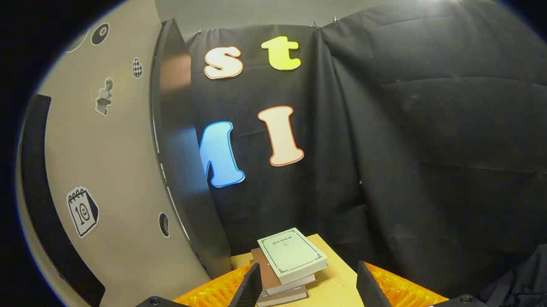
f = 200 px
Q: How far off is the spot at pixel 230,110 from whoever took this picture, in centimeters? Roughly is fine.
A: Around 83 cm.
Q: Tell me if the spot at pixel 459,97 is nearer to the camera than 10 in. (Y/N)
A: N
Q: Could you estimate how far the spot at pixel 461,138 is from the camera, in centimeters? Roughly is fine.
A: I'd estimate 44 cm.
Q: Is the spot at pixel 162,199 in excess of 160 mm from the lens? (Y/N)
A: Y
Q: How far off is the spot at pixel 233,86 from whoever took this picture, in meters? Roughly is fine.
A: Depth: 0.84 m.
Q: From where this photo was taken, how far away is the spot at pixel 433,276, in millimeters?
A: Somewhere near 458 mm.
